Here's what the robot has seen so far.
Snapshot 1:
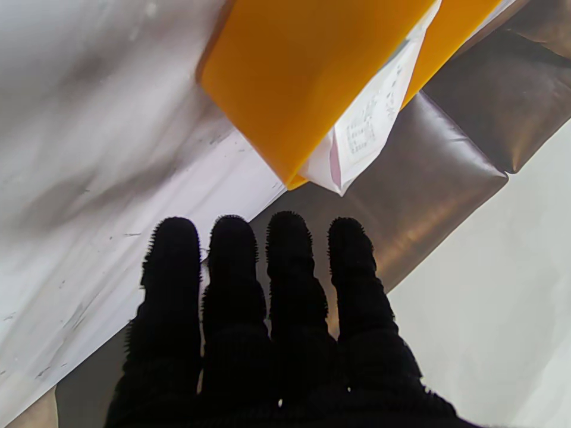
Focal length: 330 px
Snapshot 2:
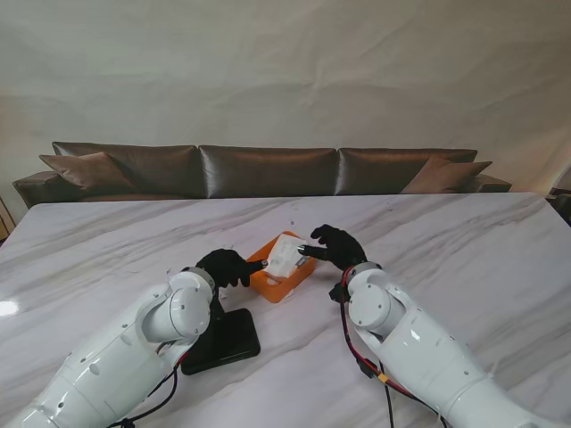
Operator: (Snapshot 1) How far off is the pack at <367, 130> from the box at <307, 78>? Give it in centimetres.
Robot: That's roughly 3.6 centimeters.
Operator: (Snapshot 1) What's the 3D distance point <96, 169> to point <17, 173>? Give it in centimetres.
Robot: That's roughly 3.0 centimeters.
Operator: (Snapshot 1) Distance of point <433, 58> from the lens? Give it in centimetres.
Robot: That's 17.1 centimeters.
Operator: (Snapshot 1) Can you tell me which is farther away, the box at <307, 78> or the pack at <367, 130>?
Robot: The pack is deeper.
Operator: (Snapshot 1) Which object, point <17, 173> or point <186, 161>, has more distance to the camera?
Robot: Point <186, 161>, I'd say.
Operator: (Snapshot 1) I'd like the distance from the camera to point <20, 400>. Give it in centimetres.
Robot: Point <20, 400> sits about 32.0 centimeters away.
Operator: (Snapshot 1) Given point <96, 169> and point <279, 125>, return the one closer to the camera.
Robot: Point <279, 125> is closer.
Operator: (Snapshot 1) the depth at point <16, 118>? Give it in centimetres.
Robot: Around 10.4 centimeters.
